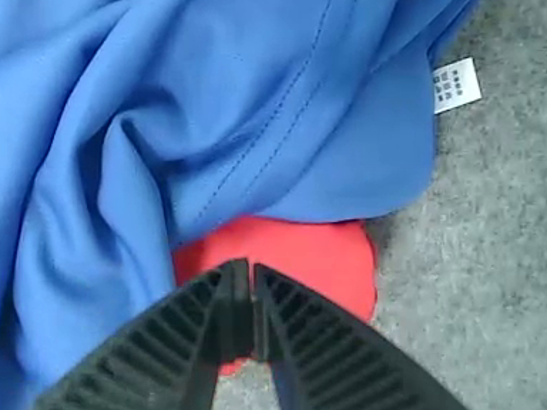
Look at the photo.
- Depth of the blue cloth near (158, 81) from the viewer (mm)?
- It's roughly 179 mm from the lens.
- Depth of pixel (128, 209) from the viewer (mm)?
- It's roughly 177 mm from the lens.
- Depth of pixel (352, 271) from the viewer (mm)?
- It's roughly 196 mm from the lens.
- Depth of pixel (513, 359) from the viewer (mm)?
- It's roughly 250 mm from the lens.
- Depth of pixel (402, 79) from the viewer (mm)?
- It's roughly 192 mm from the lens.
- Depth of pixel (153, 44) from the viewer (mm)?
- It's roughly 170 mm from the lens.
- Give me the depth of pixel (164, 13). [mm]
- 167 mm.
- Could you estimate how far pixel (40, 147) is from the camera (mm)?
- Estimated at 168 mm.
